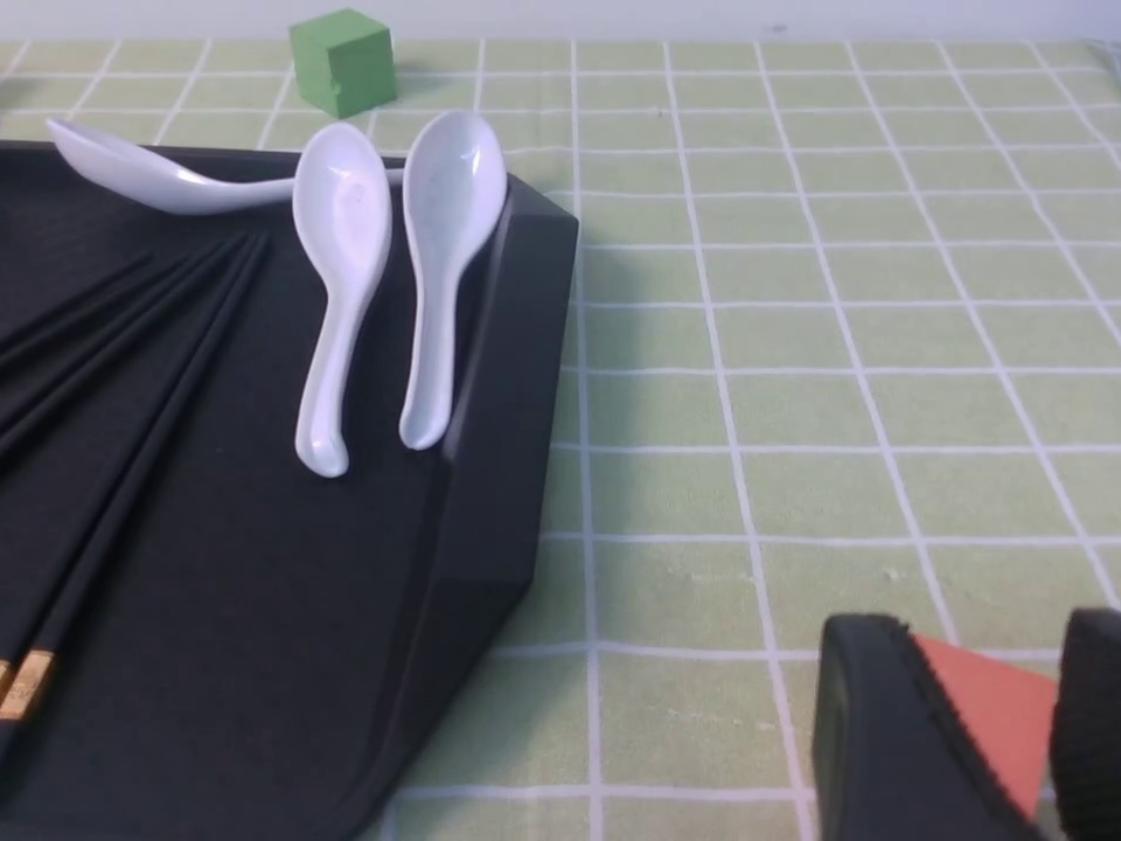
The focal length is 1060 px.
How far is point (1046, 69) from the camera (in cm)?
54.7
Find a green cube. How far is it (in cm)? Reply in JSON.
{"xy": [346, 61], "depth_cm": 51.1}
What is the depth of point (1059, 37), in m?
0.574
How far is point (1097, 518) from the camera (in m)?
0.323
